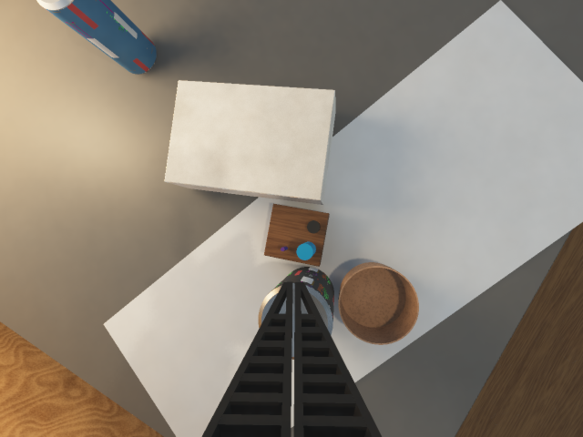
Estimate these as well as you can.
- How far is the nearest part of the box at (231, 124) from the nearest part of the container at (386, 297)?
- 84 mm
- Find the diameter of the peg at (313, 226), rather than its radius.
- 15 mm
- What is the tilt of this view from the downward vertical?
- 9 degrees
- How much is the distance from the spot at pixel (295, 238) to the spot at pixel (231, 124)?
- 149 mm
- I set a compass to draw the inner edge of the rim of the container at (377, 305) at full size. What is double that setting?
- 79 mm
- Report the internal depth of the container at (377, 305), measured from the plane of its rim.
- 46 mm
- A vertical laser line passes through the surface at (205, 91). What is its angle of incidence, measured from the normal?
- 0 degrees
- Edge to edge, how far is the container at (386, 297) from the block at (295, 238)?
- 32 mm
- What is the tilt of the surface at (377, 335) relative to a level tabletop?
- 88 degrees
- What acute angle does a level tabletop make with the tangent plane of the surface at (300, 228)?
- 0 degrees
